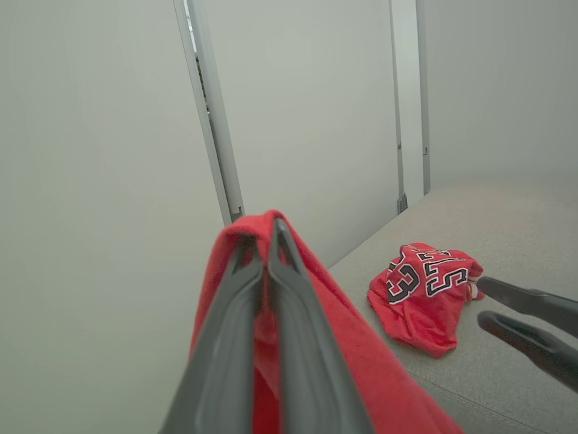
Let me know the depth of the point at (441, 175). Report lengths in cm. A rough figure will do.
131 cm
Is the point at (568, 404) nearer to the camera than the point at (307, 103), or the other way round?
the point at (568, 404)
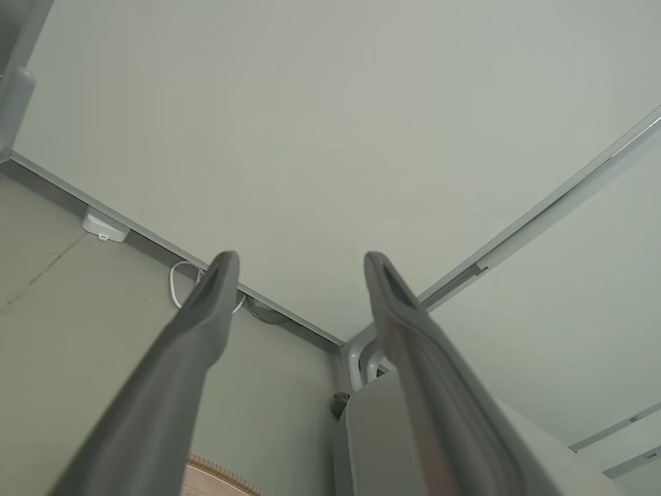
Let me know the depth of the point at (403, 84). Report lengths in cm. A rough figure will do.
61 cm
Is the point at (289, 319) nearer to the camera than the point at (290, 478), or the other way round?
the point at (290, 478)
